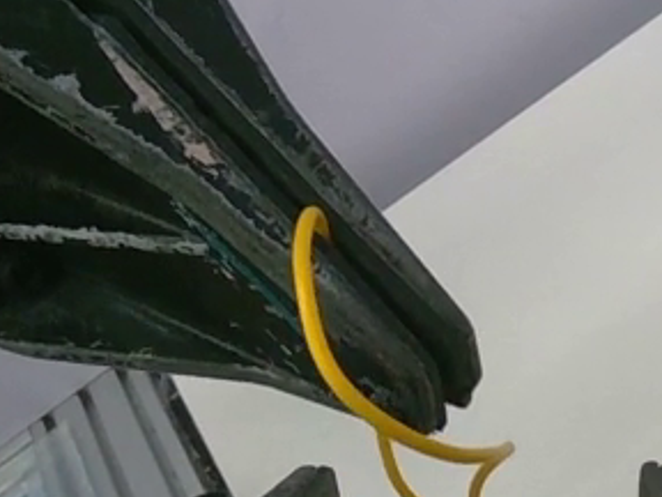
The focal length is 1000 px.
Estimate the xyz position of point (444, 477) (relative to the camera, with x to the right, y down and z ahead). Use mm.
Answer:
(60, 120, 509)

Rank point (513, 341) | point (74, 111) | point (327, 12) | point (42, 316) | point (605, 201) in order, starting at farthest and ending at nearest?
1. point (327, 12)
2. point (605, 201)
3. point (513, 341)
4. point (42, 316)
5. point (74, 111)

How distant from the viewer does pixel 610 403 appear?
19.33 inches

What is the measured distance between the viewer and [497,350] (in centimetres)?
55.6

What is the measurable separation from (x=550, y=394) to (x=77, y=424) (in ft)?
1.115

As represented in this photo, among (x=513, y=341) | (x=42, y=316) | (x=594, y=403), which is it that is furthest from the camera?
(x=513, y=341)

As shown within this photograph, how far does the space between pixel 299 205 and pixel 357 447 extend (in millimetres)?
441

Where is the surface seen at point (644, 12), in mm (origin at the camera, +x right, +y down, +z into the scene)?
(244, -182, 766)

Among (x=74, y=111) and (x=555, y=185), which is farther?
(x=555, y=185)

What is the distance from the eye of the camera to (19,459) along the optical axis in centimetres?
69.6

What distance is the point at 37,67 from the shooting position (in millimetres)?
121

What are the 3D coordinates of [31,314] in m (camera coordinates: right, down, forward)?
(-0.045, 0.011, 0.163)

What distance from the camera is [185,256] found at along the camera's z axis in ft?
0.466

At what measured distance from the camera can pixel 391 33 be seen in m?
0.699

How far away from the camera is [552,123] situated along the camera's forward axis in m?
0.685

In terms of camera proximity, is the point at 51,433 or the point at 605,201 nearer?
the point at 605,201

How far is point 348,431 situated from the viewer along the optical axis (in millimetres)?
568

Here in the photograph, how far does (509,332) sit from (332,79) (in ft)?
0.761

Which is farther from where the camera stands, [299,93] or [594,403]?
[299,93]

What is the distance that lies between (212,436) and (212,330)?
1.598 feet

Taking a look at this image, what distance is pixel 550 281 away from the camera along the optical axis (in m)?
0.574

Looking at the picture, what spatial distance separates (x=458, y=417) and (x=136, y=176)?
1.385 ft

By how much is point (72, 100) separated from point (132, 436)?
562 mm
